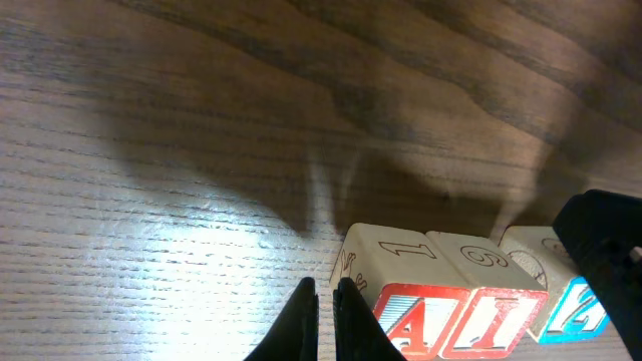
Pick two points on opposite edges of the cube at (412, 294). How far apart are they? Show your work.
Real span ≈ 4.2 cm
Opposite edges: (348, 233), (451, 330)
Span in pixels = √((451 − 348)² + (330 − 233)²) = 141 px
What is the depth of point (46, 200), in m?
0.09
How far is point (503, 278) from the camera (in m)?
0.10
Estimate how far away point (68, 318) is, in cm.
10.2
